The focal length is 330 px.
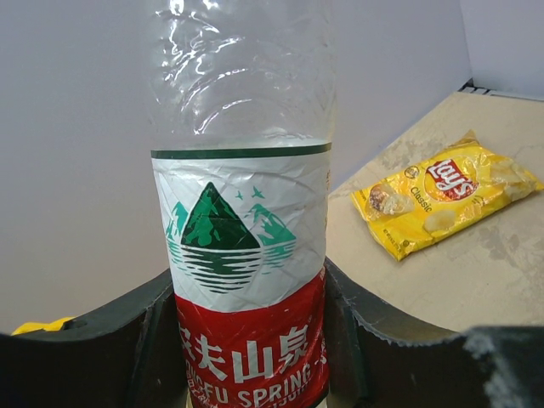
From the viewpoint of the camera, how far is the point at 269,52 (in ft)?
0.259

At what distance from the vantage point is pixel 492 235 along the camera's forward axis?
1.492 ft

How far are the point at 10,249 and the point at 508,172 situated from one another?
2.506ft

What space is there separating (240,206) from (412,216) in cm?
50.7

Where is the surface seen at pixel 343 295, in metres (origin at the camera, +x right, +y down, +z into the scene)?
(0.019, 0.025, 0.092)

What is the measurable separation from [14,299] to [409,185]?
2.268 ft

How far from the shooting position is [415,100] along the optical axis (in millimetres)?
705

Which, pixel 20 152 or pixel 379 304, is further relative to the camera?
pixel 20 152

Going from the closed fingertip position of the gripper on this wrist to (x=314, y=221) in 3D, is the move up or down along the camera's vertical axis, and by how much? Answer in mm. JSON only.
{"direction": "up", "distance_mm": 20}

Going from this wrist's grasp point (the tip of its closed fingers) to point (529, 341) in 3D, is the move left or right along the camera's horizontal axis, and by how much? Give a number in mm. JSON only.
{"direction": "right", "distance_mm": 34}

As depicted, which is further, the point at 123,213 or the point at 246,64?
the point at 123,213

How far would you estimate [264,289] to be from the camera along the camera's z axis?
8.6cm

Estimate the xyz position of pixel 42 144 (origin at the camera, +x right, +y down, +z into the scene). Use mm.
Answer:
(-340, -91, 475)

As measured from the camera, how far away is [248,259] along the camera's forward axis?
0.274 ft

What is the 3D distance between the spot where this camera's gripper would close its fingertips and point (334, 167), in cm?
56.9

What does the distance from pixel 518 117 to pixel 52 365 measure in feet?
2.388

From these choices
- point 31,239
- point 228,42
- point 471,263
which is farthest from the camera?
point 31,239

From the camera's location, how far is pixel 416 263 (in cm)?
48.5

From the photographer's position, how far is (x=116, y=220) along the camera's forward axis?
1.848 ft

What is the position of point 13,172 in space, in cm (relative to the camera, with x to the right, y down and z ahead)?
(-38.4, -5.0, 47.6)

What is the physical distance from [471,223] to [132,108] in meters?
0.531

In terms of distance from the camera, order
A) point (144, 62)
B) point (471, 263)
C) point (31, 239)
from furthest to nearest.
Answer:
point (31, 239) → point (144, 62) → point (471, 263)

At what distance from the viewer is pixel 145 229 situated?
590 millimetres

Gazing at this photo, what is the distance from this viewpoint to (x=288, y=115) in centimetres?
8.1

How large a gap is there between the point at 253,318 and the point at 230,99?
5.5cm

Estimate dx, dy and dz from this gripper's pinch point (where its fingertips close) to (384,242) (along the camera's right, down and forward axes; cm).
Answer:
(17.6, 3.2, 37.0)
